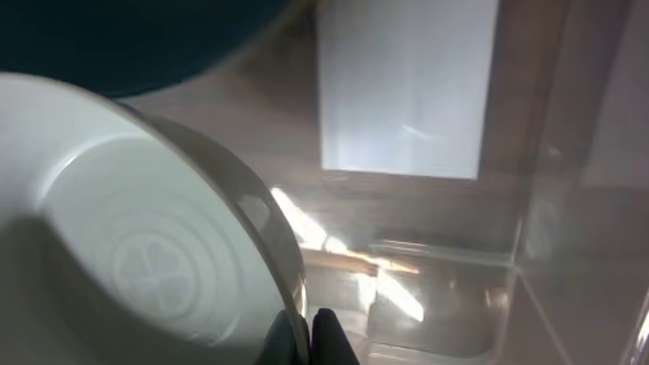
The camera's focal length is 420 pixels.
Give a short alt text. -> A dark gripper at the rim of a round white dish, with a shiny clear surface and a white rectangle behind it.
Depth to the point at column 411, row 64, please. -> 18.3 cm.
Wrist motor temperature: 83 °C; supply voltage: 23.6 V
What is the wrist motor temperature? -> The wrist motor temperature is 83 °C.
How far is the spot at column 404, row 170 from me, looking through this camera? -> Its depth is about 20.2 cm.
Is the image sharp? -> No, the image is rather blurry, with bright glare on the shiny surfaces.
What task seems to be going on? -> Grasping or moving a white dish
